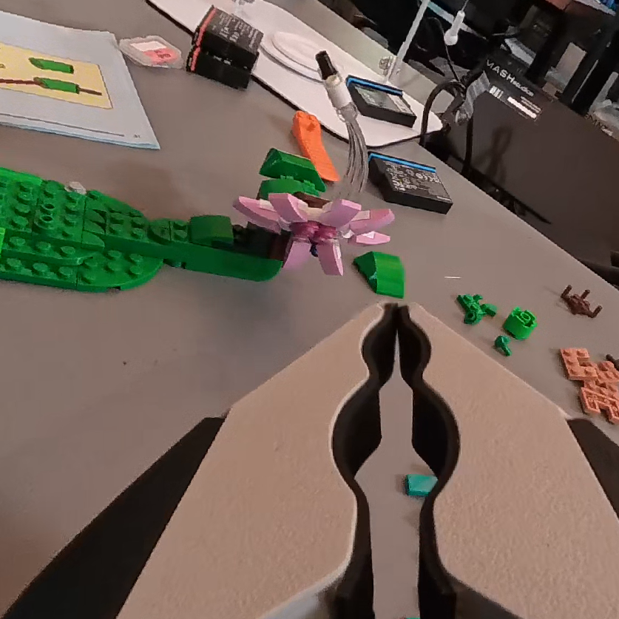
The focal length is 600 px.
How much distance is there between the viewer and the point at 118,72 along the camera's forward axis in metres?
0.39

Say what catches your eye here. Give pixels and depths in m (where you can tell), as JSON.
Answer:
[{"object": "pink flower", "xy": [312, 227], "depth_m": 0.238}, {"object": "grey table", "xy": [120, 388], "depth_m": 0.211}, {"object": "orange brick separator", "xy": [312, 143]}, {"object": "green Lego build", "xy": [12, 227], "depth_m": 0.238}]

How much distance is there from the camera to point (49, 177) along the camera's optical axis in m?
0.29

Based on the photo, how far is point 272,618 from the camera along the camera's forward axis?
65 millimetres

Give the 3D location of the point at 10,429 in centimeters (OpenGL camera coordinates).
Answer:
(-8.5, -3.7, -18.8)

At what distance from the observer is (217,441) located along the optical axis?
0.09 metres

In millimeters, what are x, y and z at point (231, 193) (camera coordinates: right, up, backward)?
(-37, 59, -332)

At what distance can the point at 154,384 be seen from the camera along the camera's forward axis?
0.22m

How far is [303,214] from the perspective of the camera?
22.6 centimetres

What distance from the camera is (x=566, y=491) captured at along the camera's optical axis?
3.00 inches

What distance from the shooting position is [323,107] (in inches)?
18.32

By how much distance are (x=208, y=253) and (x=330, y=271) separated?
2.06 inches
